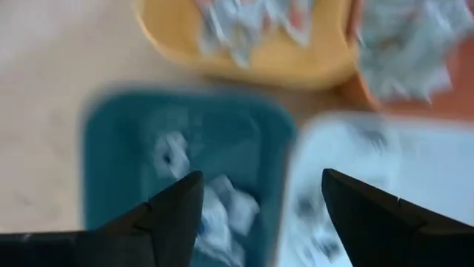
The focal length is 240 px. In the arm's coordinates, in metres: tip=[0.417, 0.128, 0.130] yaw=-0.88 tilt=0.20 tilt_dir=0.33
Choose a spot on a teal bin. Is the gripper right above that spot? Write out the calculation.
Teal bin: at (235, 128)
Spot straight below the gripper: (240, 134)
Offset right in the image ≈ -0.006 m
Offset up in the image ≈ 0.006 m
Image right, in the arm's axes = (cos(yaw), sin(yaw)) = (cos(-0.88), sin(-0.88)) = (0.637, -0.771)
Image up, in the arm's axes = (-sin(yaw), cos(yaw)) = (0.771, 0.637)
Move = offset right × image right + offset up × image up = -0.006 × (0.637, -0.771) + 0.006 × (0.771, 0.637) = (0.001, 0.008) m
New position = tip + move = (0.417, 0.128) + (0.001, 0.008) = (0.418, 0.136) m
Length of the move = √(0.001² + 0.008²) = 0.008 m
Lined up (within 0.02 m)? 0.008 < 0.02, so yes
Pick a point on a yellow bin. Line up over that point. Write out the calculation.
Yellow bin: at (172, 25)
Spot straight below the gripper: (240, 134)
Offset right in the image ≈ -0.058 m
Offset up in the image ≈ 0.095 m
Image right, in the arm's axes = (cos(yaw), sin(yaw)) = (cos(-0.88), sin(-0.88)) = (0.637, -0.771)
Image up, in the arm's axes = (-sin(yaw), cos(yaw)) = (0.771, 0.637)
Move = offset right × image right + offset up × image up = -0.058 × (0.637, -0.771) + 0.095 × (0.771, 0.637) = (0.036, 0.105) m
New position = tip + move = (0.417, 0.128) + (0.036, 0.105) = (0.453, 0.233) m
Length of the move = √(0.036² + 0.105²) = 0.111 m
Lined up before the move (within 0.02 m)? 0.111 ≥ 0.02, so no
